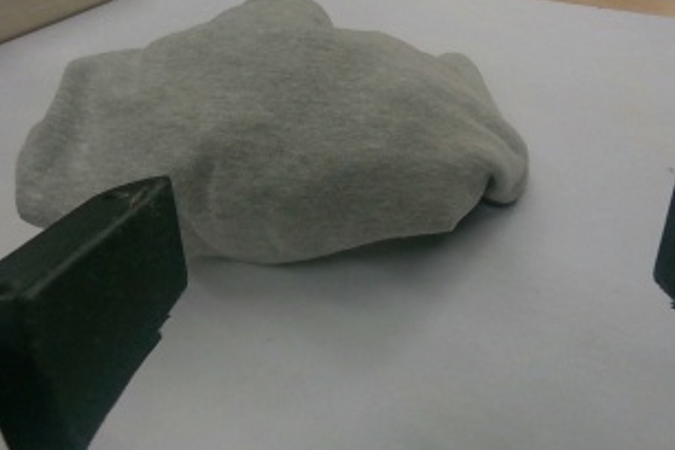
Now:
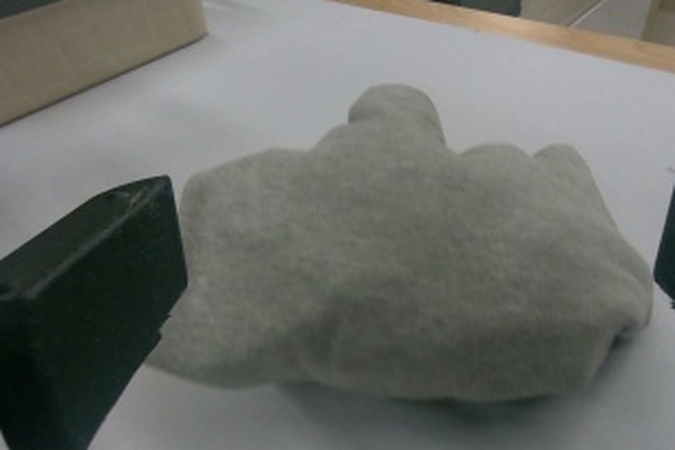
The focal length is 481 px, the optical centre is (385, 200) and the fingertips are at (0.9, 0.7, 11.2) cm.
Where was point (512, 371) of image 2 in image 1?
[379, 208]
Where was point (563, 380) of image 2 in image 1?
[428, 218]
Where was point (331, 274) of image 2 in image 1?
[202, 123]
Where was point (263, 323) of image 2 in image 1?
[140, 173]
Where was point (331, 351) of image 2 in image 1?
[208, 197]
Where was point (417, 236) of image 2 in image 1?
[283, 87]
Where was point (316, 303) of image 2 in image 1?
[188, 148]
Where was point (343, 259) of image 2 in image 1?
[213, 109]
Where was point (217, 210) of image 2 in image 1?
[98, 85]
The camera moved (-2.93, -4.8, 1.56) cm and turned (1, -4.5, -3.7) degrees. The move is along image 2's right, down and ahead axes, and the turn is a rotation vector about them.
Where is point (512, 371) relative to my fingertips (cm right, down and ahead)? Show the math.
Match in image 1: (379, 208)
Lens distortion: small
Without the rotation = (379, 208) rotated by (-1, 4.5, 3.7) degrees = (416, 217)
Parallax in y = 217 − 371 = -154 px
Pixels from centre = 217 − 200 = 17 px
Depth = (focal length × move down − pixels from centre × move ahead) / parallax = (481 × (-4.8) − 17 × 1.56) / (-154) = (-2308.8 − 26.52) / (-154) = -2335.32 / (-154) = 15.2 cm
Right of the camera = (x − centre x) × depth / focal length = (512 − 385) × 15.2 / 481 = 4.0 cm
Down from the camera = (y − centre y) × depth / focal length = (371 − 200) × 15.2 / 481 = 5.4 cm
From the fingertips = (right, down, depth) − fingertips = (4.0, 5.4, 15.2) − (0.9, 0.7, 11.2) = (3.1, 4.7, 4.0) cm
Between the fingers? no
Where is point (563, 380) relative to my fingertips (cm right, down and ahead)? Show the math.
Match in image 1: (428, 218)
Lens distortion: small
Without the rotation = (428, 218) rotated by (-1, 4.5, 3.7) degrees = (465, 231)
Parallax in y = 231 − 380 = -149 px
Pixels from centre = 231 − 200 = 31 px
Depth = (focal length × move down − pixels from centre × move ahead) / parallax = (481 × (-4.8) − 31 × 1.56) / (-149) = (-2308.8 − 48.36) / (-149) = -2357.16 / (-149) = 15.8 cm
Right of the camera = (x − centre x) × depth / focal length = (563 − 385) × 15.8 / 481 = 5.8 cm
Down from the camera = (y − centre y) × depth / focal length = (380 − 200) × 15.8 / 481 = 5.9 cm
From the fingertips = (right, down, depth) − fingertips = (5.8, 5.9, 15.8) − (0.9, 0.7, 11.2) = (4.9, 5.2, 4.6) cm
Between the fingers? no
